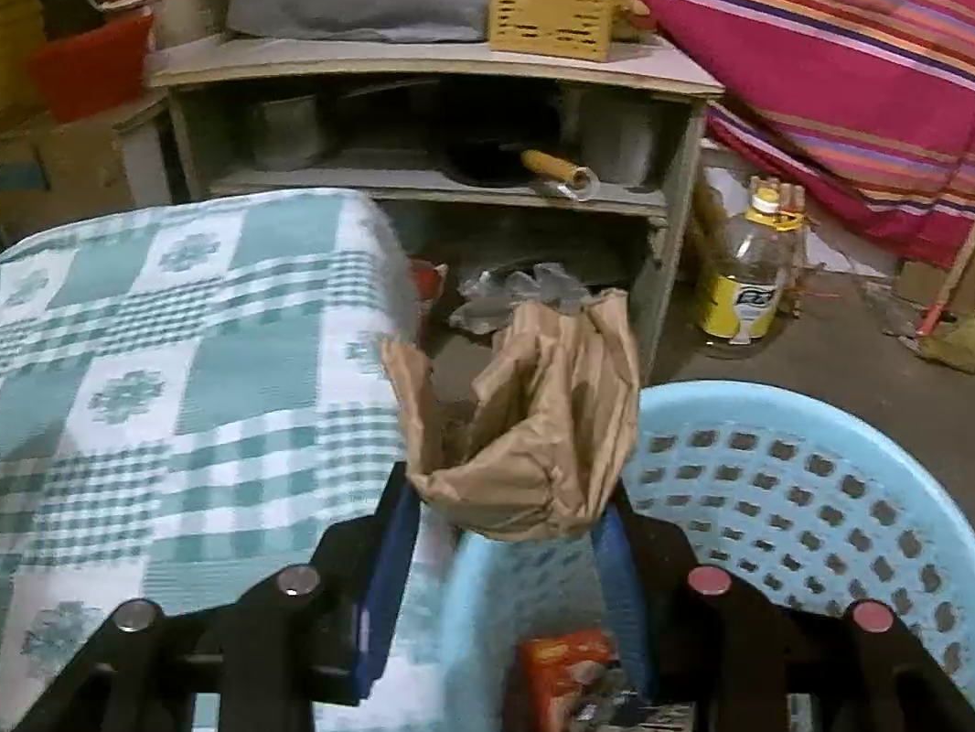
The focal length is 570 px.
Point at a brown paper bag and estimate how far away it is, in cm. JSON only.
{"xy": [536, 463], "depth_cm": 9.4}
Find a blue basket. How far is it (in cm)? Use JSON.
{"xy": [780, 488], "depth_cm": 27.2}
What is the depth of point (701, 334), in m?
1.054
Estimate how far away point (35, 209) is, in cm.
63.1
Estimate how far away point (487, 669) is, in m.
0.168
